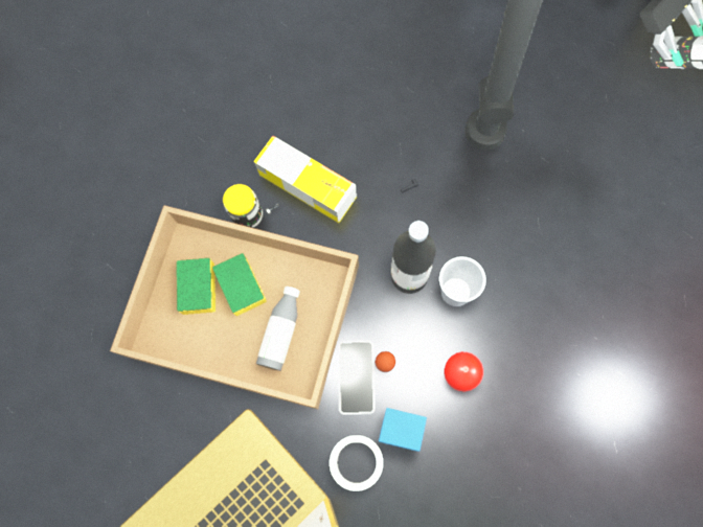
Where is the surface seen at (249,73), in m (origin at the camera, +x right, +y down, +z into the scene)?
(-0.227, -0.422, 1.531)

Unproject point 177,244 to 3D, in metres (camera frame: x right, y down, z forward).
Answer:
(-0.360, -0.040, 1.428)

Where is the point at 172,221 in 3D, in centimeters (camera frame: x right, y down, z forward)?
(-36.6, -8.6, 140.8)

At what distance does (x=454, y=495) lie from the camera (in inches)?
50.49

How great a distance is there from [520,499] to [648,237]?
59.2 centimetres

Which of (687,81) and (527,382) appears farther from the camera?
(687,81)

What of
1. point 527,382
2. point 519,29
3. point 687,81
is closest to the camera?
point 519,29

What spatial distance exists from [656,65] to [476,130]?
1.214 feet

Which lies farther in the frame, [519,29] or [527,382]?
[527,382]

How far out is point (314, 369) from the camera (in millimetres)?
1350

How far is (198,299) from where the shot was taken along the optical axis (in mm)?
1354

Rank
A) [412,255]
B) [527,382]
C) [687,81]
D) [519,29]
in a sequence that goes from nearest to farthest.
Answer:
[519,29], [412,255], [527,382], [687,81]

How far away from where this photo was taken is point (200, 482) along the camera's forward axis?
4.241 ft

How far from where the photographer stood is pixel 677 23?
5.027 ft

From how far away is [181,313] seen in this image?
1.37m

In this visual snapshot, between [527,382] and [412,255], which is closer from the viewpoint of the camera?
[412,255]

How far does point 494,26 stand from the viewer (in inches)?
60.79

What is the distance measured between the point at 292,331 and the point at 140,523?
1.463 feet

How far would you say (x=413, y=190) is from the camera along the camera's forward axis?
1.45m

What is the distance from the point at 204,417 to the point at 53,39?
0.92m

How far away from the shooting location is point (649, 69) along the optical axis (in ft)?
4.93

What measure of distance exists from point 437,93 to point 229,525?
0.98m

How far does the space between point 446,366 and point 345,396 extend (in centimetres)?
20.4
